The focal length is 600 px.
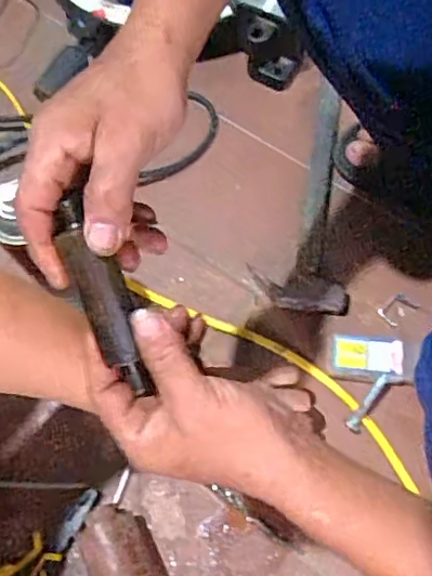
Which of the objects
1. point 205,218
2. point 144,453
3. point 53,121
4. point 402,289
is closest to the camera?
point 53,121

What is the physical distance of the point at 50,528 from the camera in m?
0.586

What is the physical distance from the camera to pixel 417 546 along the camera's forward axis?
0.323m

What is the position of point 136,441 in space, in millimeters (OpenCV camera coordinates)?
(-45, 88, 344)

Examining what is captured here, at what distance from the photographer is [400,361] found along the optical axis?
0.616m

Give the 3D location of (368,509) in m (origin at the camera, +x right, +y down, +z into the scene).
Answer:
(0.084, 0.122, 0.327)

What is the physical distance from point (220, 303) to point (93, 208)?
1.203 ft

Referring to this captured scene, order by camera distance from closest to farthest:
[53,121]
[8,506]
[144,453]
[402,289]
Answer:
1. [53,121]
2. [144,453]
3. [8,506]
4. [402,289]

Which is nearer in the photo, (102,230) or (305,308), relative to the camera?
(102,230)

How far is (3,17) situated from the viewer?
81.4cm

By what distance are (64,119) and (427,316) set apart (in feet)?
1.544

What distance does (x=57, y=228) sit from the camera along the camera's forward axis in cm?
33.4

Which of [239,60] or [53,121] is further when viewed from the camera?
[239,60]

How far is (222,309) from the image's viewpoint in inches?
26.42

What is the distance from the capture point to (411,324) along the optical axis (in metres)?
0.649

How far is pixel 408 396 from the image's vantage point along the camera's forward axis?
0.617 metres

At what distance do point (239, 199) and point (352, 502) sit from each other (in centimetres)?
46.6

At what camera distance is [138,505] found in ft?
1.974

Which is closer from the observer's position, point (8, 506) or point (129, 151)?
point (129, 151)

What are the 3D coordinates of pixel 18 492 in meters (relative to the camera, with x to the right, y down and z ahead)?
(-0.196, 0.204, 0.599)

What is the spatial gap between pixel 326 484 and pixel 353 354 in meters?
0.312

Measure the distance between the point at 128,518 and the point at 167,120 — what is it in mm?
388

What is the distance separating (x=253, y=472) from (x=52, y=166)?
196 mm
